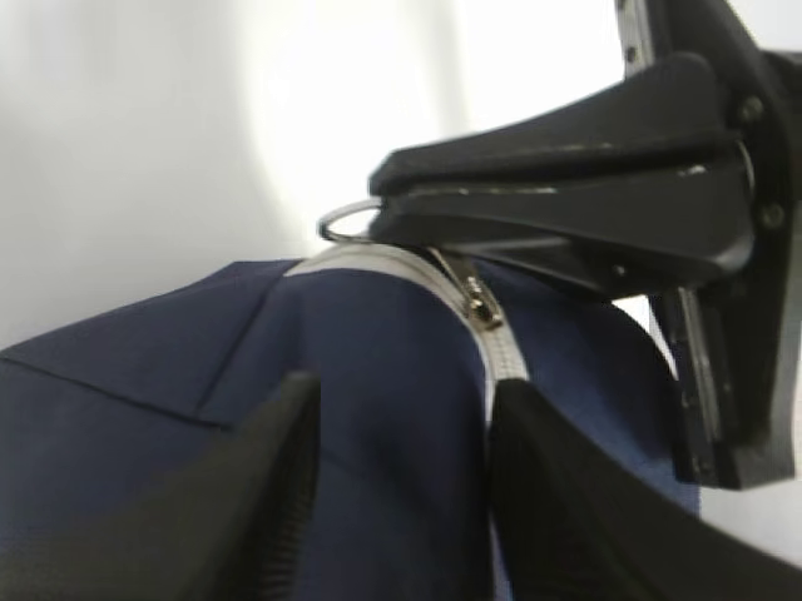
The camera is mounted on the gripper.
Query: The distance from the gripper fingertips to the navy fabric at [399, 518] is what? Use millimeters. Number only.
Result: 18
